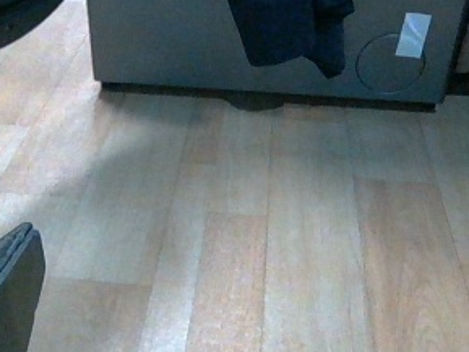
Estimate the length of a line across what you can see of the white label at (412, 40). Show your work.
Actual span ≈ 7.9 cm
Edge pixels: (408, 57), (419, 13)
Apparent span = √((419 − 408)² + (57 − 13)²) = 45 px
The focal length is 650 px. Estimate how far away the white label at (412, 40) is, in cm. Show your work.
Distance from the camera = focal length × actual span ÷ apparent span = 650 × 7.9 ÷ 45 = 114.1 cm
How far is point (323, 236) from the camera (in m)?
0.901
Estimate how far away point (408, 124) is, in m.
1.135
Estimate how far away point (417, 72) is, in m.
1.127
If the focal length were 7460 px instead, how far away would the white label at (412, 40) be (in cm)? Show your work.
Distance from the camera = focal length × actual span ÷ apparent span = 7460 × 7.9 ÷ 45 = 1309.6 cm
